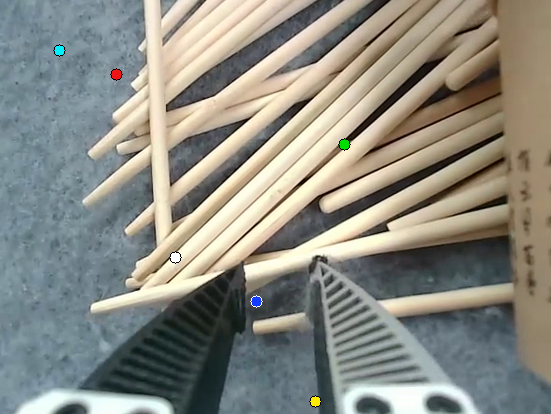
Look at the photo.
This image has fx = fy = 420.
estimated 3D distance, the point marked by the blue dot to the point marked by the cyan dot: 12.4 centimetres
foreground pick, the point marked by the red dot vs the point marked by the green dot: The point marked by the green dot
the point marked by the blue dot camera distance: 14.3 centimetres
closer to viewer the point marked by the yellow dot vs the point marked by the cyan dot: The point marked by the yellow dot
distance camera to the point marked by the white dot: 13.5 centimetres
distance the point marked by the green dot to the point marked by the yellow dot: 8.3 centimetres
